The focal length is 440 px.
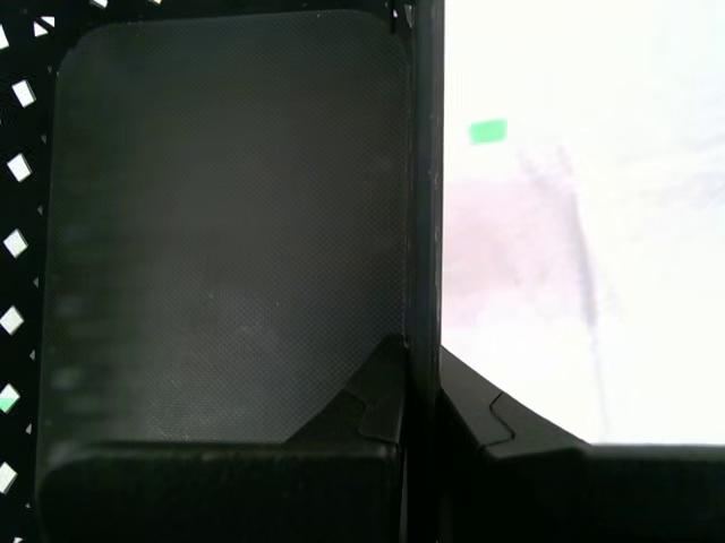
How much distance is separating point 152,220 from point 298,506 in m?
0.146

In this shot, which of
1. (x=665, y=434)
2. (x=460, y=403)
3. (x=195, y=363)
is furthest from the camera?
(x=665, y=434)

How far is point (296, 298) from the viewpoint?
0.148 metres

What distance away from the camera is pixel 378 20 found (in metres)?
0.153

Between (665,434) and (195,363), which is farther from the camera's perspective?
(665,434)

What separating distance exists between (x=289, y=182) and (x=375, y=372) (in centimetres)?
9.1

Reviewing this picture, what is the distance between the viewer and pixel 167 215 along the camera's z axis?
15.6 cm

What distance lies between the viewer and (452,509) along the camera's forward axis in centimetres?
7.0

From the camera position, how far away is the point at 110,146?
0.161 meters

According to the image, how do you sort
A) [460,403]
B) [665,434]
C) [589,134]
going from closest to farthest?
[460,403] → [665,434] → [589,134]

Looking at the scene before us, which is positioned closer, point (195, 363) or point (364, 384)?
point (364, 384)

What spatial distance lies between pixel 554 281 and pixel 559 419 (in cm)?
9.1

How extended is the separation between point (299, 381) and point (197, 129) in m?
0.097

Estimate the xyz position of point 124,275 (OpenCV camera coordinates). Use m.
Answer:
(-0.088, 0.000, 0.156)

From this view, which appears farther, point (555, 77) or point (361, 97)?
point (555, 77)

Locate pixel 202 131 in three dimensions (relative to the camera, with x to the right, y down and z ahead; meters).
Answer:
(-0.060, -0.051, 0.157)

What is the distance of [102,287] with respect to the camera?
6.19 inches

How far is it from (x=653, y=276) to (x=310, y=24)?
0.862 feet

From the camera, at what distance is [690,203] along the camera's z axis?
297mm

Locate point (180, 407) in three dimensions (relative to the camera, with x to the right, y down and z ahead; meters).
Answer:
(-0.065, 0.046, 0.150)

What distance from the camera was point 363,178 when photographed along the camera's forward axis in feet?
0.489

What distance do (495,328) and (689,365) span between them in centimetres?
11.7

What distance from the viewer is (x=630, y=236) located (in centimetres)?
29.9
